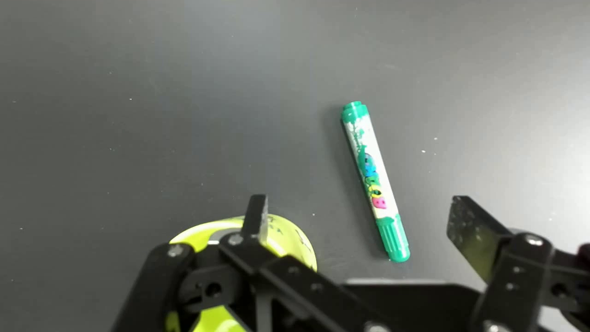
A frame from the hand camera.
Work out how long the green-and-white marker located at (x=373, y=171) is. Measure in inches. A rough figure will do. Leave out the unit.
5

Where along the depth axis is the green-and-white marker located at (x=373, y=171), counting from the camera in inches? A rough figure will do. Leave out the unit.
10

